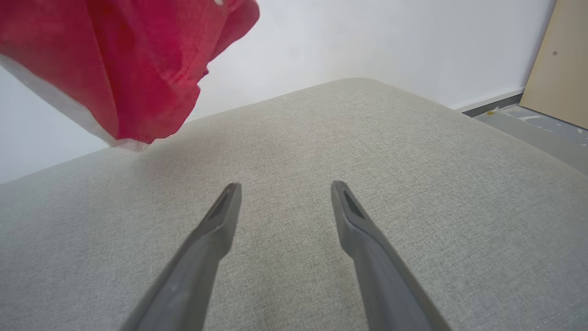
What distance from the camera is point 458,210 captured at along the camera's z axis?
0.19 meters

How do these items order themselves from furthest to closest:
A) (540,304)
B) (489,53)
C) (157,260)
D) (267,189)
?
(489,53), (267,189), (157,260), (540,304)

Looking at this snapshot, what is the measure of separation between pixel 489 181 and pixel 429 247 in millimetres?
99

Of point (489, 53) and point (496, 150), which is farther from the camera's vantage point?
point (489, 53)

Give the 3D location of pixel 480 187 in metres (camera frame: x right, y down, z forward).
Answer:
(0.169, 0.003, 0.200)

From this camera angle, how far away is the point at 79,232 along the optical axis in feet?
0.74

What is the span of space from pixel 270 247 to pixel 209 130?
25.8 centimetres

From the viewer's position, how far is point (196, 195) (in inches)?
9.47

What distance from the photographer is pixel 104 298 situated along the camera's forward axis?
173 millimetres

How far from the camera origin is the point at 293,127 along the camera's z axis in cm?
32.2

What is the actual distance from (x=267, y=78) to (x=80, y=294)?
1.906 ft

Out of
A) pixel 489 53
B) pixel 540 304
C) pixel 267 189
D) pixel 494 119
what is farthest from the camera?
pixel 494 119

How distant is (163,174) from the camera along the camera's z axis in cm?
27.9

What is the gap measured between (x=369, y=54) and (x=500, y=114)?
0.59 m

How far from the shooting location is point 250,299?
0.16 metres

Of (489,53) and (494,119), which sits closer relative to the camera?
(489,53)

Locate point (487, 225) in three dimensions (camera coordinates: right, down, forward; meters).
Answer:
(0.154, 0.033, 0.176)

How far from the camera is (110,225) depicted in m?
0.23

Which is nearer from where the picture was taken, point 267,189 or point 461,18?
point 267,189

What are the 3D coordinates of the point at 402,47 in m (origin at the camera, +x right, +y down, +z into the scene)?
(0.308, -0.394, 0.633)

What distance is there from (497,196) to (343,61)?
560 mm

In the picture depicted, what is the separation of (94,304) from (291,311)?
0.16 metres

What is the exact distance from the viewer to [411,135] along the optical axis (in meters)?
0.27
